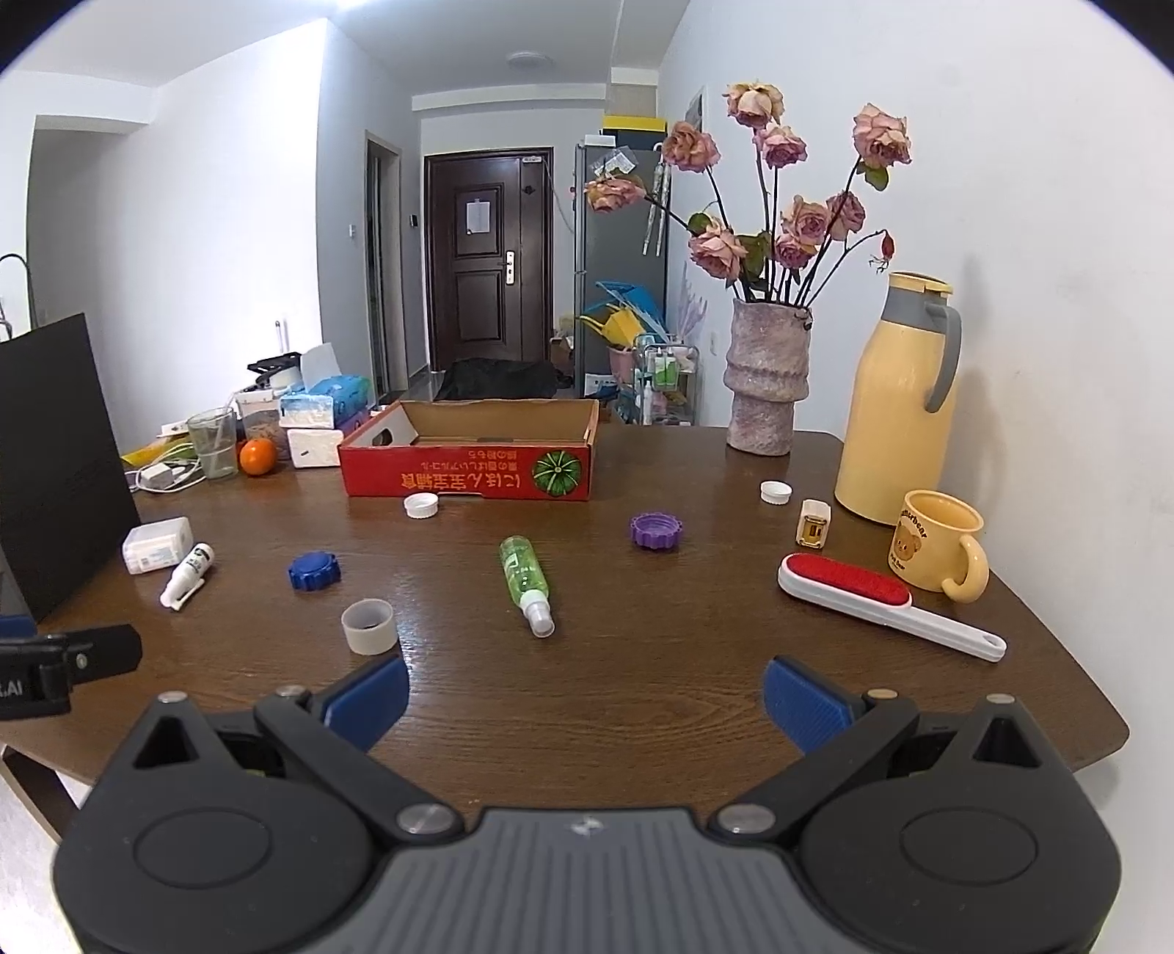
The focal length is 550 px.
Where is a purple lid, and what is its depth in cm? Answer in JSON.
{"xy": [654, 531], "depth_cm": 56.8}
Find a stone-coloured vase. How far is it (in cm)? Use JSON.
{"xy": [768, 336], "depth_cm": 73.3}
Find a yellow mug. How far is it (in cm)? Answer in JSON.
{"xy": [935, 551], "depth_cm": 47.0}
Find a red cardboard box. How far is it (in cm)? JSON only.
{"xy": [491, 448], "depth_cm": 63.7}
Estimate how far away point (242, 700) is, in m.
0.348
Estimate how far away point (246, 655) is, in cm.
39.3
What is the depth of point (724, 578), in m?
0.516
